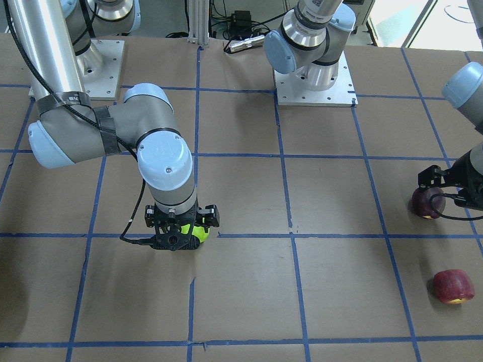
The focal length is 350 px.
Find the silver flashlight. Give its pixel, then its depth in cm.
(246, 43), 117.2 cm
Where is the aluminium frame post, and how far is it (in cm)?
(198, 10), 108.6 cm
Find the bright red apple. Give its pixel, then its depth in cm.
(453, 286), 75.5 cm
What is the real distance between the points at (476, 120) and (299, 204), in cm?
41.9
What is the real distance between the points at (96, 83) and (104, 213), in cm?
44.0
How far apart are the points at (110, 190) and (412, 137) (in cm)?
87.7
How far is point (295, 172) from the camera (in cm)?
95.6
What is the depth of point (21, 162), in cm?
93.6
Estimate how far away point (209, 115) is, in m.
1.038
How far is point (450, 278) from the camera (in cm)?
76.6
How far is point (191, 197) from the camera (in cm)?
59.2
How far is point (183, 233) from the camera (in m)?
0.621
